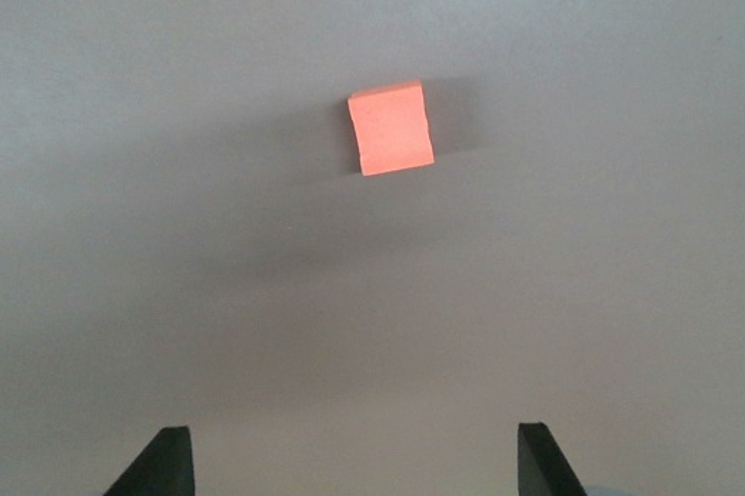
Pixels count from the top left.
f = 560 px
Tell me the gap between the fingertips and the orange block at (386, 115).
320 millimeters

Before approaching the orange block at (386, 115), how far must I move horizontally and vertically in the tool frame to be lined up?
right: 9 millimeters; up: 119 millimeters

